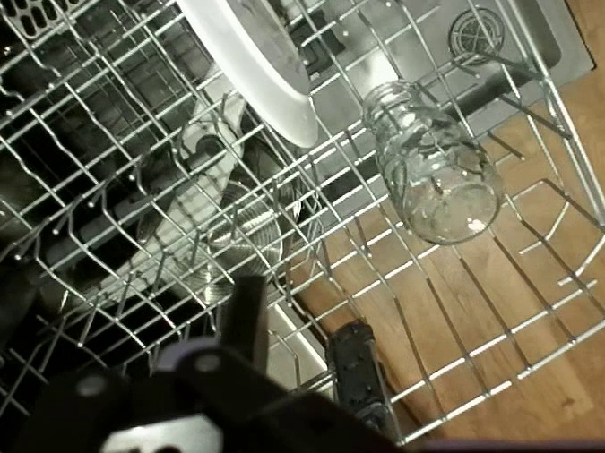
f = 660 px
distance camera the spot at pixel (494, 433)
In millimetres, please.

It's about 1564 mm away.

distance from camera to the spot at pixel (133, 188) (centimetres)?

It's roughly 63 cm from the lens.

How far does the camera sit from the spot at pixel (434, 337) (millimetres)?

Roughly 1421 mm.

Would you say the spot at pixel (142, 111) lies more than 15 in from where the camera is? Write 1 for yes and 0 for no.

1

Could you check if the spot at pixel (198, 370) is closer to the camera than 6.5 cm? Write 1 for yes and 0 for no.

0

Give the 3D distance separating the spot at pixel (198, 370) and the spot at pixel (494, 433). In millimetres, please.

That's roughly 1601 mm.

